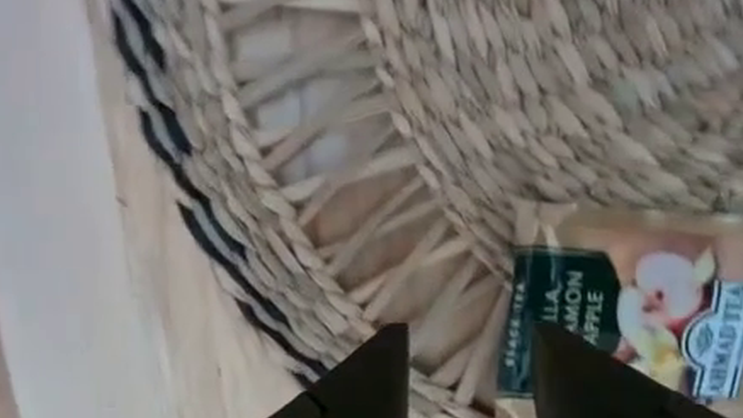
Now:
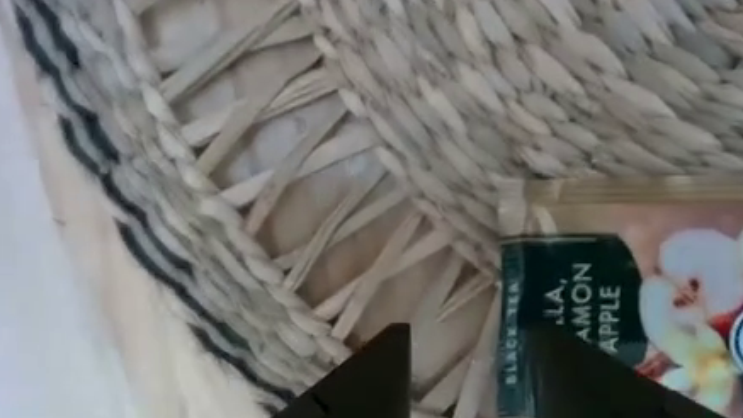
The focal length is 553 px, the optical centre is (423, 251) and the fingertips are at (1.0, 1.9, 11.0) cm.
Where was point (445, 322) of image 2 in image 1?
[460, 310]
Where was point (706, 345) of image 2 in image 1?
[664, 343]
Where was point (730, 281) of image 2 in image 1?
[686, 294]
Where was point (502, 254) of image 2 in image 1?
[514, 259]
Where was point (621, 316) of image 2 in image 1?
[602, 316]
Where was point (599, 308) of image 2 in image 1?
[585, 308]
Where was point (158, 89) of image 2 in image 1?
[236, 95]
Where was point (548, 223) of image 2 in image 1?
[552, 238]
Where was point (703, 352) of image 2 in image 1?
[661, 348]
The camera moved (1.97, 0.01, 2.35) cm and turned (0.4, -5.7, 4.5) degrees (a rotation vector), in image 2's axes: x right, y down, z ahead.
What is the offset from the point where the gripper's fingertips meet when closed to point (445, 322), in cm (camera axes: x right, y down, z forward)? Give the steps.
In image 1: (460, 310)
Lens distortion: small
Without the rotation = (460, 310) rotated by (-0.4, 5.7, -4.5) degrees = (521, 309)
Shift in x = 521 - 445 = 76 px
Pixels from centre = 521 - 423 = 98 px
Depth = (focal length * move right - pixels from centre * move ahead) / shift = (553 * 1.97 - 98 * 2.35) / 76 = (1089.41 - 230.3) / 76 = 859.11 / 76 = 11.3 cm
Right of the camera = (x - centre x) * depth / focal length = (445 - 423) * 11.3 / 553 = 0.4 cm
Down from the camera = (y - centre y) * depth / focal length = (322 - 251) * 11.3 / 553 = 1.5 cm
Offset = (right, down, depth) - fingertips = (0.4, 1.5, 11.3) - (1.0, 1.9, 11.0) = (-0.6, -0.4, 0.3) cm
Between the fingers? yes
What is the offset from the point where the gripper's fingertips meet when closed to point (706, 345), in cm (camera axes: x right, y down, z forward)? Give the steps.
In image 1: (664, 343)
Lens distortion: small
Without the rotation = (664, 343) rotated by (-0.4, 5.7, -4.5) degrees = (740, 329)
Shift in x = 740 - 706 = 34 px
Pixels from centre = 740 - 423 = 317 px
Depth = (focal length * move right - pixels from centre * move ahead) / shift = (553 * 1.97 - 317 * 2.35) / 34 = (1089.41 - 744.95) / 34 = 344.46 / 34 = 10.1 cm
Right of the camera = (x - centre x) * depth / focal length = (706 - 423) * 10.1 / 553 = 5.2 cm
Down from the camera = (y - centre y) * depth / focal length = (345 - 251) * 10.1 / 553 = 1.7 cm
Offset = (right, down, depth) - fingertips = (5.2, 1.7, 10.1) - (1.0, 1.9, 11.0) = (4.2, -0.2, -0.9) cm
Between the fingers? maybe
